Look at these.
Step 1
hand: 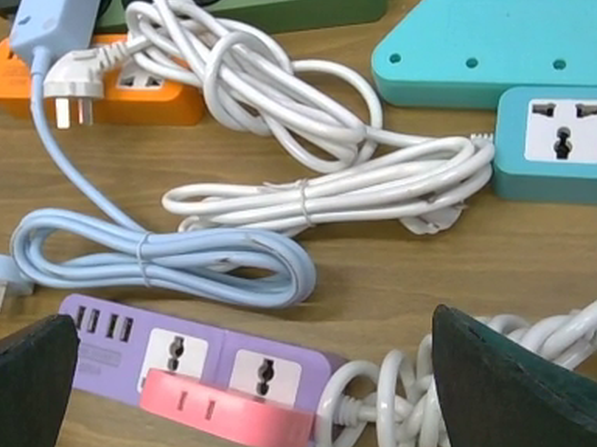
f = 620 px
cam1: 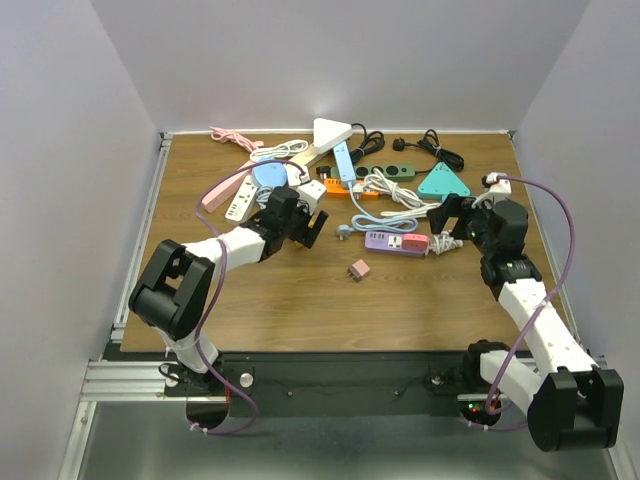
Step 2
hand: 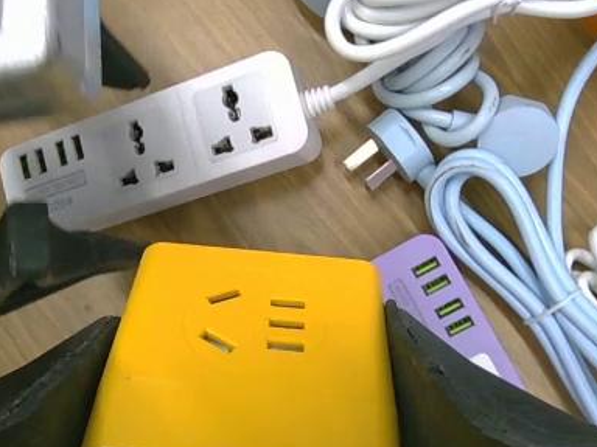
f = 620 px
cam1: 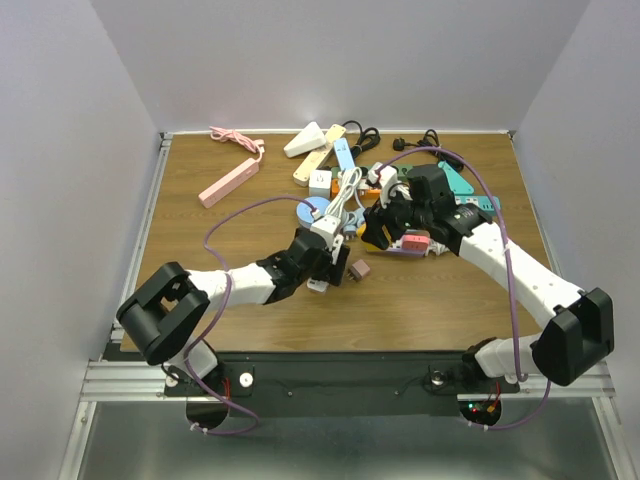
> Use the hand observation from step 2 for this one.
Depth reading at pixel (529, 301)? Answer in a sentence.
I'd estimate 28.6 centimeters.
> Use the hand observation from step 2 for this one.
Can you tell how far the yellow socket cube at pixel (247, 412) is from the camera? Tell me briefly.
Somewhere near 11.3 centimeters.
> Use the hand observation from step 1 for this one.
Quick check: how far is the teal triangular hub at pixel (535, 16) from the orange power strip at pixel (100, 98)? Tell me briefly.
Roughly 24.8 centimeters in a straight line.
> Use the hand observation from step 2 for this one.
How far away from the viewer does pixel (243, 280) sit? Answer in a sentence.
It's roughly 14.0 centimeters from the lens.
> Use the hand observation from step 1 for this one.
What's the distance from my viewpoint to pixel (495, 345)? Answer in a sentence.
The camera is 11.7 centimeters from pixel (495, 345).
